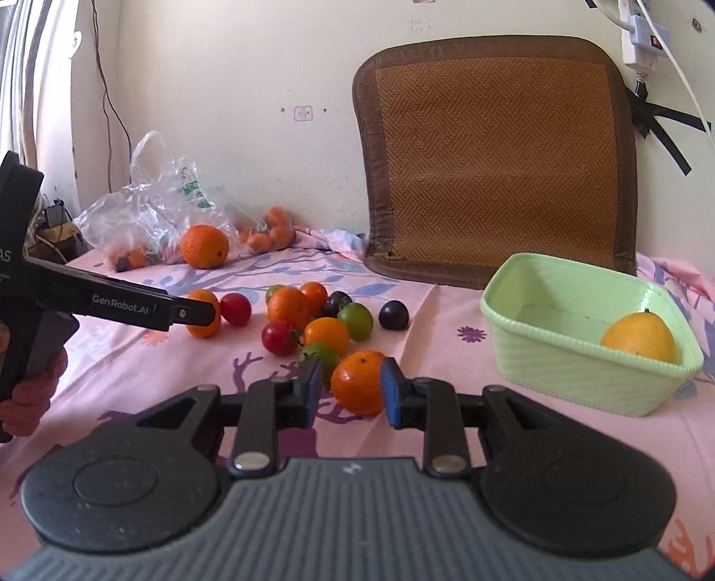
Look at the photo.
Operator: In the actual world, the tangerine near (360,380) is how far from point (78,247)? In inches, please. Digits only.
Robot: 33.5
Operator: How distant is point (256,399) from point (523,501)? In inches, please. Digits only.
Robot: 2.6
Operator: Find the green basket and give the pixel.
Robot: (559,358)
